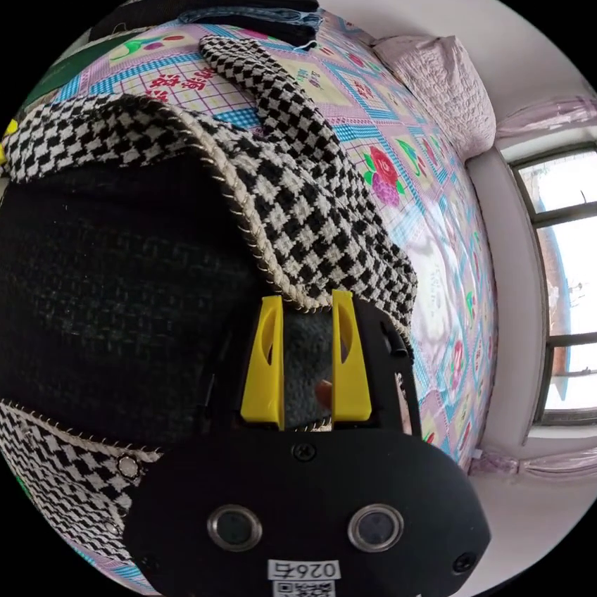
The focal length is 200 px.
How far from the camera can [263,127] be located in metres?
0.19

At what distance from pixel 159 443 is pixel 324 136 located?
34.5cm

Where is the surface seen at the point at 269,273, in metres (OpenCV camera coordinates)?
(-0.023, -0.019, 0.152)

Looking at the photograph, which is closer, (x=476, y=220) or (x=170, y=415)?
(x=170, y=415)

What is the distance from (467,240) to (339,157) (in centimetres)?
79.9

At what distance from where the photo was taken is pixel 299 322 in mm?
189

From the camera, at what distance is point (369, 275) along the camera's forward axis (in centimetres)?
20.6

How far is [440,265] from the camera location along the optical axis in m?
0.41

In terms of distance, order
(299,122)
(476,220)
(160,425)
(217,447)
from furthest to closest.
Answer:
1. (476,220)
2. (299,122)
3. (160,425)
4. (217,447)

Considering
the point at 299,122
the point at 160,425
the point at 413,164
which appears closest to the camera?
the point at 160,425

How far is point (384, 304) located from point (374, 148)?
12.89 inches

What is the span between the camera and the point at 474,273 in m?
0.63

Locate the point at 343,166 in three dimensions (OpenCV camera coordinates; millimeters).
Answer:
(52, -161, 207)

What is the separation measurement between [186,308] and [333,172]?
20.6cm

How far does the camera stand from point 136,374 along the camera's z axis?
4.43 inches

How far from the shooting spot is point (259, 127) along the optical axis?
0.612 feet

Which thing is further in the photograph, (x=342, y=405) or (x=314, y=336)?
(x=314, y=336)

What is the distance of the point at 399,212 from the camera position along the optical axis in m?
0.33

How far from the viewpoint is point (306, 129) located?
185 mm

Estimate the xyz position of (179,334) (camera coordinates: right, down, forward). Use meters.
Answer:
(-0.089, 0.026, 0.132)

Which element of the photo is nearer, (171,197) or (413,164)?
(171,197)

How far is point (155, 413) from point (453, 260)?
2.313ft

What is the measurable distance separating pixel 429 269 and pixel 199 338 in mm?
436
